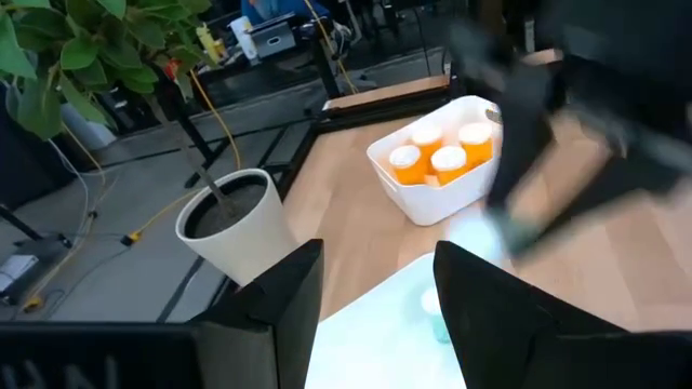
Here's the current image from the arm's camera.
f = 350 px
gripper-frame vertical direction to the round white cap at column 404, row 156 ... down
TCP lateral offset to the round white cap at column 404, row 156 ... 6.9 cm to the right
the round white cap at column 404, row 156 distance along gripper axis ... 40.2 cm
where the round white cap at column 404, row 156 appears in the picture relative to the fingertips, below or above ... above
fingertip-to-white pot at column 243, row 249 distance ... 34.3 cm
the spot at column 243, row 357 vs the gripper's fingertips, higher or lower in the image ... lower
